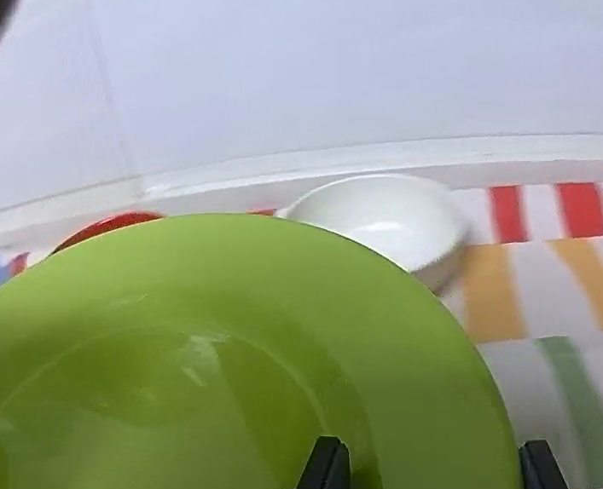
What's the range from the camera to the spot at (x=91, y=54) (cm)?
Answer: About 38.8 centimeters.
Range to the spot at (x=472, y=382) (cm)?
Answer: About 11.2 centimeters.
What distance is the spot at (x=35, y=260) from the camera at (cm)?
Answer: About 45.0 centimeters.
